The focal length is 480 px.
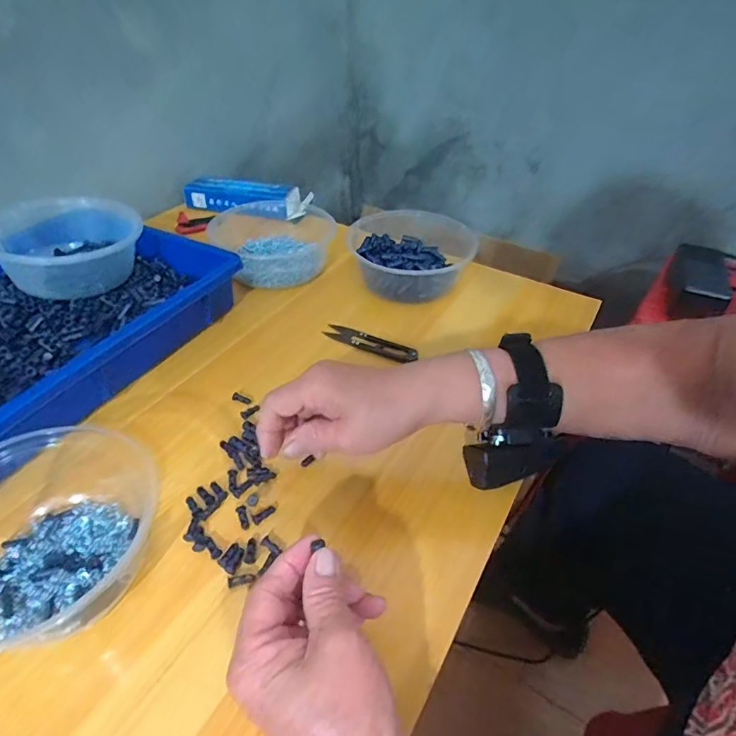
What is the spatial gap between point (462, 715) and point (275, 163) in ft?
3.465

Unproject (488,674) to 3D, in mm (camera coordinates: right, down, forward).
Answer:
(177, 450, 707)

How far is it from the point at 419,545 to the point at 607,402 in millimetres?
154

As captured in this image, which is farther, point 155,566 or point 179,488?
point 179,488

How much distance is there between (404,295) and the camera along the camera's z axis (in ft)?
1.748

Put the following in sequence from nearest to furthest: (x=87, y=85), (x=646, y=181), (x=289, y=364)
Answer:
(x=289, y=364) → (x=87, y=85) → (x=646, y=181)

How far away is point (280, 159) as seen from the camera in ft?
3.389

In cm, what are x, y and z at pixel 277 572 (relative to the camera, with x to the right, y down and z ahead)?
(-4.7, 10.7, 25.2)

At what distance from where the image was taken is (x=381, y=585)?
30.5 cm

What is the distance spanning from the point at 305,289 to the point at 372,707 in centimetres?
42.6

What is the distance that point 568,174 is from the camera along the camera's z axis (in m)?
0.864

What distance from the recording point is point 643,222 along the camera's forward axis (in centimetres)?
92.2

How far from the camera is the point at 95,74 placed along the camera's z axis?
58.5 cm

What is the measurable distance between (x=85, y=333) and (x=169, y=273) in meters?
0.109

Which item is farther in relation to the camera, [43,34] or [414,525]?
[43,34]

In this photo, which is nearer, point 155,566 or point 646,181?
point 155,566

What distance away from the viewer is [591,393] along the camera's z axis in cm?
30.4

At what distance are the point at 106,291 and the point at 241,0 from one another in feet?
1.810

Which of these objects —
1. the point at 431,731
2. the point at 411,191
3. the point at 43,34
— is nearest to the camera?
the point at 43,34

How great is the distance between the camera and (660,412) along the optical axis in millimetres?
301

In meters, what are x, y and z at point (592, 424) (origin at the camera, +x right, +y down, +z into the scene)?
(0.147, 0.037, 0.317)

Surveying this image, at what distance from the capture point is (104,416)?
0.412m

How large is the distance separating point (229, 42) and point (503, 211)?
23.78 inches
